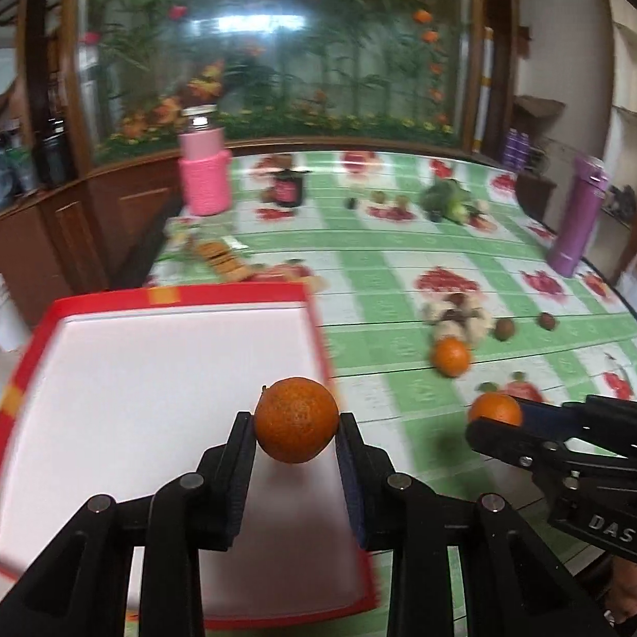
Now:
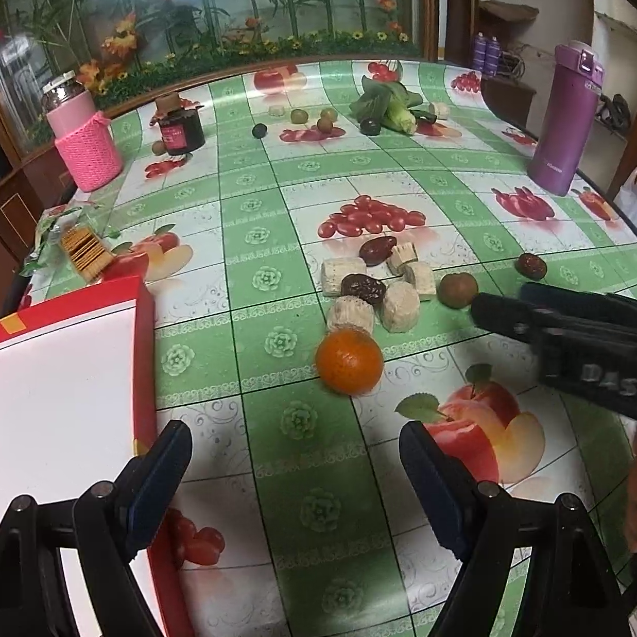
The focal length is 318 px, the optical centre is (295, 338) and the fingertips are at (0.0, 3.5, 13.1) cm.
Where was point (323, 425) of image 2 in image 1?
[436, 394]
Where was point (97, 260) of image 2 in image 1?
[239, 270]
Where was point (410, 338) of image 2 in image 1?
[479, 353]
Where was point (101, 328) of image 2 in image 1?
[263, 317]
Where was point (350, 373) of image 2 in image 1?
[457, 363]
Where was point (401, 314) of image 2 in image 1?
[475, 337]
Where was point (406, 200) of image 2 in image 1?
[466, 273]
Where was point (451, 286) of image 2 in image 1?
[501, 325]
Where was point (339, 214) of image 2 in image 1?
[424, 276]
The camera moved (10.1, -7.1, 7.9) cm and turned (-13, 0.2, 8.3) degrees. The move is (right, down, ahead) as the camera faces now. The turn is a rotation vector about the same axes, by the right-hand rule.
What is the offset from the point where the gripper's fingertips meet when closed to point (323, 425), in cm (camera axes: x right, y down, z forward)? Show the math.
In image 1: (436, 394)
Lens distortion: small
Corrected for the turn = (436, 394) rotated by (13, -0.2, -8.3) degrees = (435, 301)
Parallax in y = 301 - 425 = -124 px
Pixels from centre = 301 - 338 = -37 px
Depth = (focal length * move down - pixels from centre * move ahead) / parallax = (318 * (-7.1) - (-37) * 7.9) / (-124) = (-2257.8 - (-292.3)) / (-124) = -1965.5 / (-124) = 15.9 cm
Right of the camera: about 1.4 cm
Down from the camera: about 4.5 cm
Offset = (right, down, depth) - fingertips = (1.4, 4.5, 15.9) - (0.0, 3.5, 13.1) = (1.4, 1.0, 2.8) cm
Between the fingers? no
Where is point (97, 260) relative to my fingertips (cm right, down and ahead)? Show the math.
In image 1: (239, 270)
Lens distortion: too large to triangulate
Depth by eye: about 24.6 cm
Right of the camera: about -18.3 cm
Down from the camera: about -7.2 cm
Offset = (right, down, depth) - fingertips = (-18.3, -7.2, 24.6) - (0.0, 3.5, 13.1) = (-18.3, -10.7, 11.5) cm
Between the fingers? no
